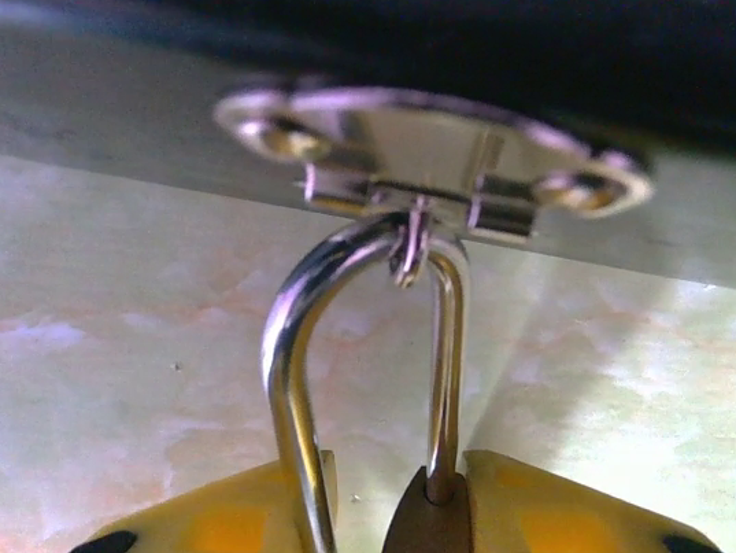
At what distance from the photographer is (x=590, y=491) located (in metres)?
0.074

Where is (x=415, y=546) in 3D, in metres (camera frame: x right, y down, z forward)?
(0.007, 0.041, 0.081)

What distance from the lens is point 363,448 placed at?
10.6cm

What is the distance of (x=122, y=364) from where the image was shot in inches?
4.31

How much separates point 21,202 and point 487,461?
103 mm

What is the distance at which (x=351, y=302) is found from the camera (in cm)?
10.7

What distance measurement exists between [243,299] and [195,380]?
19 mm

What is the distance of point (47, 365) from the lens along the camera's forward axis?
0.362 feet

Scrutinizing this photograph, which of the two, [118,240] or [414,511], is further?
[118,240]

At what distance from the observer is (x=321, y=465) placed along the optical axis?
75mm

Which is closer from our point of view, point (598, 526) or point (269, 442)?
point (598, 526)

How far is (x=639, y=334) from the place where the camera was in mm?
103

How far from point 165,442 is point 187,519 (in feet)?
0.149

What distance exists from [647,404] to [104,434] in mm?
108

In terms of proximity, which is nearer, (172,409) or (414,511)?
(414,511)

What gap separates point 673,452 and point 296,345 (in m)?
0.082

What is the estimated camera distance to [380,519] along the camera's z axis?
106 mm

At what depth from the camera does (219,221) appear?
108mm

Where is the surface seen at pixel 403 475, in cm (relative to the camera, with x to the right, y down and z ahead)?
(0.7, 3.9, 10.6)

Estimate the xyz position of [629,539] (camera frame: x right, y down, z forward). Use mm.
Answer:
(31, 31, 62)

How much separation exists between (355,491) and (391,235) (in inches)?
2.51
